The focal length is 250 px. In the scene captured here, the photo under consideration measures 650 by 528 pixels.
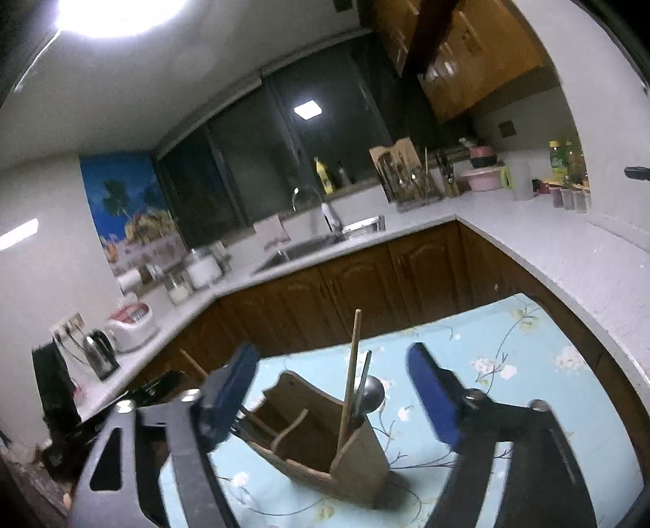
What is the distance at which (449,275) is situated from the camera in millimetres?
1136

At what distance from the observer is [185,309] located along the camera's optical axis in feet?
4.526

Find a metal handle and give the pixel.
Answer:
(366,374)

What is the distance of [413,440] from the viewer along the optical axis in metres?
0.276

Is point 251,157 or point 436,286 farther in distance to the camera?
point 251,157

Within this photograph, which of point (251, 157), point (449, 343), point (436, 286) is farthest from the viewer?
point (251, 157)

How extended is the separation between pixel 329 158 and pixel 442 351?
1.626 metres

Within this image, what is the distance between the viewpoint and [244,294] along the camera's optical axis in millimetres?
1401

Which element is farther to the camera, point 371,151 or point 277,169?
point 277,169

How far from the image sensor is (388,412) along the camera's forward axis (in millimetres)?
339

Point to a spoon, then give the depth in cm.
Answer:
(374, 392), 20.3 cm

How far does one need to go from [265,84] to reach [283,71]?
177 mm

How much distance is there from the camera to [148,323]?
3.409 feet

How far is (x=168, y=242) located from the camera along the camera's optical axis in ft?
6.282

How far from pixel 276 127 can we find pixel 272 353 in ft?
5.482

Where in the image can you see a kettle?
(100, 353)

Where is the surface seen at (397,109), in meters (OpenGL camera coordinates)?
(0.473, 1.195, -1.431)

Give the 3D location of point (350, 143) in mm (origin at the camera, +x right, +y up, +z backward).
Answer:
(141, 962, -1600)

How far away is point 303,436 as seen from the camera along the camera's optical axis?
0.228 m

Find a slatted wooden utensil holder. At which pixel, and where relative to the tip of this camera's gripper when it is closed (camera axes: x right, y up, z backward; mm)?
(358, 467), offset (25, -140, -55)

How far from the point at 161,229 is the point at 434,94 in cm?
239.2
